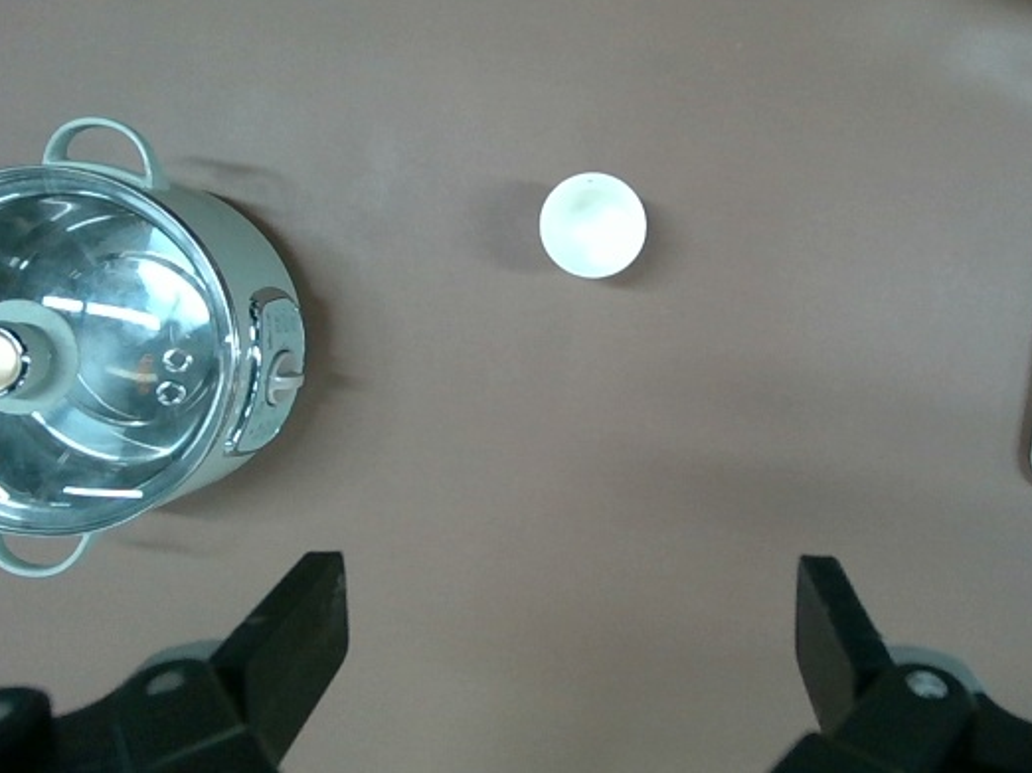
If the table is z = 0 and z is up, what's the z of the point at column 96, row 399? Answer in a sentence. The point at column 96, row 399 is 3.5 inches above the table.
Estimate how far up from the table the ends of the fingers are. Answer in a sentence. To bring its tips level with the table, the hand must descend 19.0 inches.
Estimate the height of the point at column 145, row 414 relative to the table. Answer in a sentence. The point at column 145, row 414 is 3.8 inches above the table.
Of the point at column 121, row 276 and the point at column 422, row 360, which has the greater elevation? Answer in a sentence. Of the point at column 121, row 276 and the point at column 422, row 360, the point at column 121, row 276 is higher.
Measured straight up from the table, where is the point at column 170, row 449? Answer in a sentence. Measured up from the table, the point at column 170, row 449 is at 4.4 inches.
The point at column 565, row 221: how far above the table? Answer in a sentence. The point at column 565, row 221 is 3.0 inches above the table.
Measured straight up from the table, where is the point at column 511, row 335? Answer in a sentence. The point at column 511, row 335 is 0.0 inches above the table.
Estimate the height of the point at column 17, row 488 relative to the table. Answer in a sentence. The point at column 17, row 488 is 4.7 inches above the table.
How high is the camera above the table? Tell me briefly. The lens's height over the table is 25.5 inches.
